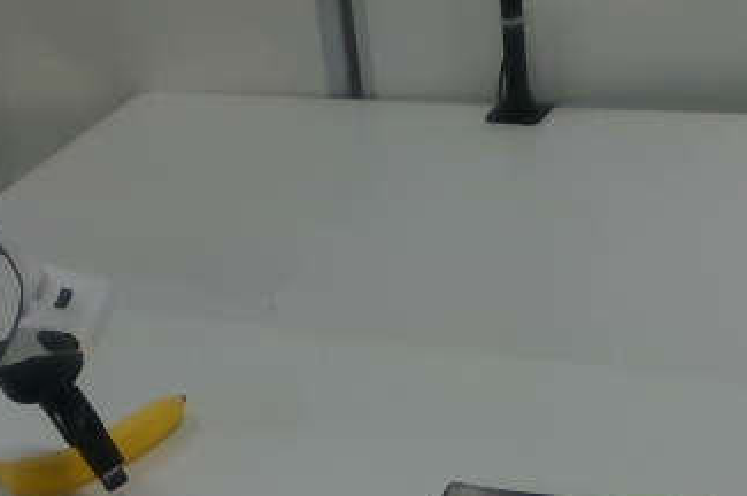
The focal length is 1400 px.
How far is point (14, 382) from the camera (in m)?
1.144
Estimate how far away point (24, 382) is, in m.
1.142
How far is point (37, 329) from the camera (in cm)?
109.1
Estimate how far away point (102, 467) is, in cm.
118.2
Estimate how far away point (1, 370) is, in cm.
113.5
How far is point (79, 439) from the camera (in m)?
1.157
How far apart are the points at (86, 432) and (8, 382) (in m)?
0.076
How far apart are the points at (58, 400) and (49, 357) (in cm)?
4.5
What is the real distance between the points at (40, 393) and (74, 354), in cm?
4.4
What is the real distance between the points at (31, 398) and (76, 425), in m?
0.046
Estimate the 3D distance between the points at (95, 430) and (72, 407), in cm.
3.0
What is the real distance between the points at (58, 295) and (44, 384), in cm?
8.6
